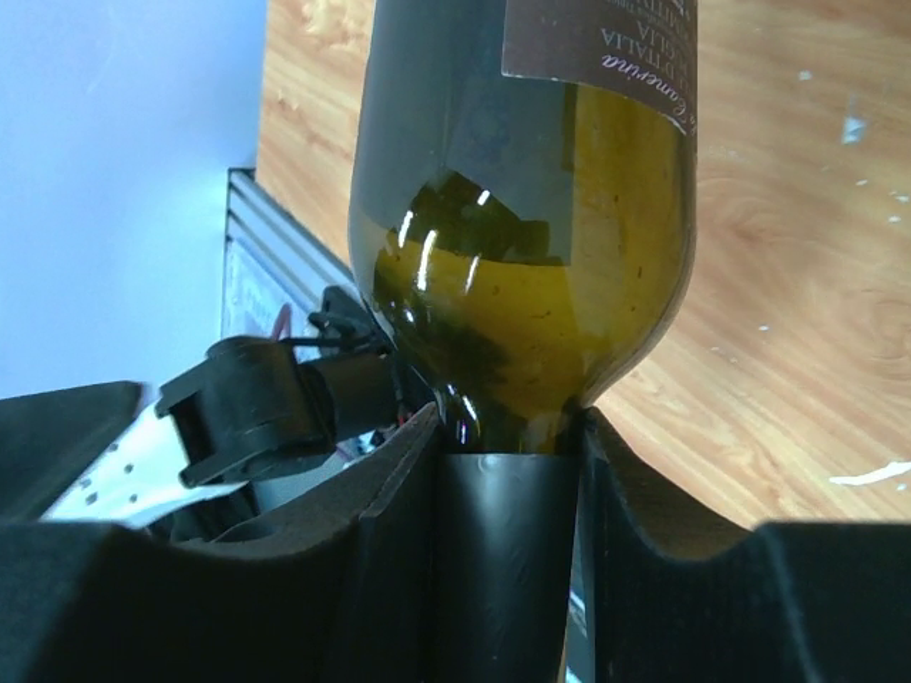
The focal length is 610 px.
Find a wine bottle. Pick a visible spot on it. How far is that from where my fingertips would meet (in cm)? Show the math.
Where the fingertips would meet: pixel (511, 418), depth ≈ 14.9 cm
Wine bottle: pixel (527, 155), depth ≈ 10.1 cm
Forward = object depth − fingertip depth = 10.1 − 14.9 = -4.8 cm
Right of the fingertips ≈ 0.4 cm
Down from the fingertips ≈ -5.0 cm
Distance = √(forward² + right² + down²) = √((-4.8)² + 0.4² + (-5.0)²) = 6.9 cm
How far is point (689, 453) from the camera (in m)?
0.307
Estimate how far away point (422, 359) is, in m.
0.115
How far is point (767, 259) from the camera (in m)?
0.261
